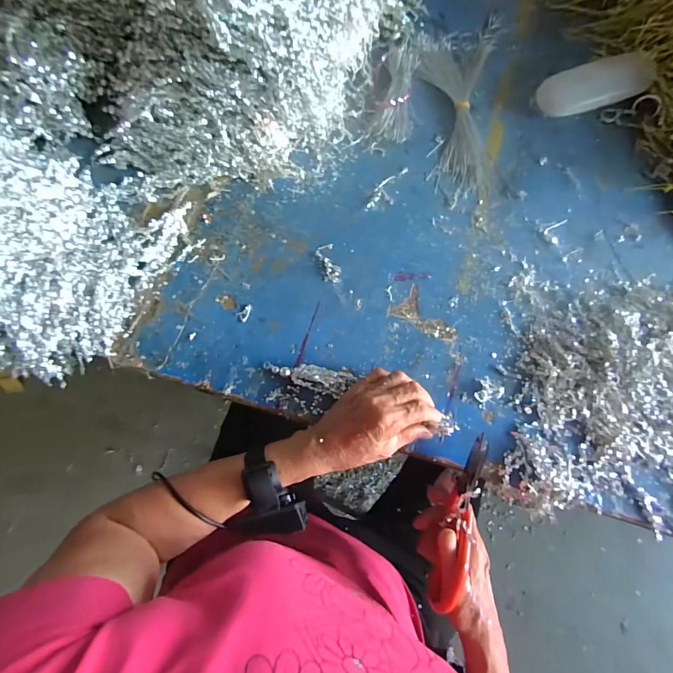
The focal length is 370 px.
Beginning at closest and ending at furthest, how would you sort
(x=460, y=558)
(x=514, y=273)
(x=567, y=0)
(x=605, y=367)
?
(x=460, y=558) → (x=605, y=367) → (x=514, y=273) → (x=567, y=0)

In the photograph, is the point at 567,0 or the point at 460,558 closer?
the point at 460,558

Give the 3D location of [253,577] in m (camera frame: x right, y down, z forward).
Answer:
(-0.057, 0.165, 0.254)

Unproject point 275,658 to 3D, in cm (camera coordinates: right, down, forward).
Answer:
(-3.4, 18.0, 20.8)

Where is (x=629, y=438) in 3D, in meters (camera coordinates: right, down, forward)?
(0.317, 0.110, 0.402)

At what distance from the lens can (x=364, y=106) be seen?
20.80 inches

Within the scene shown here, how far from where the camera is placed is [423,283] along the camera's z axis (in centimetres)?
45.8

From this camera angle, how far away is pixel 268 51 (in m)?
0.394

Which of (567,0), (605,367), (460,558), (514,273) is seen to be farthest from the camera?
(567,0)

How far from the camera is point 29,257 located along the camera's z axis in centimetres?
37.1

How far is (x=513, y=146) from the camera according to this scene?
0.513 meters

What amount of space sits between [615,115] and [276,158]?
47.7cm

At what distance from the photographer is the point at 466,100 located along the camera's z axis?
51.7 cm

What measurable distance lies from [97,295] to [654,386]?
2.032 ft

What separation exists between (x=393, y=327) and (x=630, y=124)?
0.445 metres

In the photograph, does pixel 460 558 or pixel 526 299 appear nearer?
pixel 460 558

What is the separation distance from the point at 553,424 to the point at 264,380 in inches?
12.79

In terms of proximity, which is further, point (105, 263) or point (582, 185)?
point (582, 185)

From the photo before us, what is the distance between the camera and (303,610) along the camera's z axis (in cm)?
25.0

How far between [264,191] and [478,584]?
50.6 centimetres

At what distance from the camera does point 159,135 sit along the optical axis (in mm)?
471

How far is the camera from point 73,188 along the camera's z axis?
44.8cm

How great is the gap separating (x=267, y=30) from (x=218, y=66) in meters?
0.070
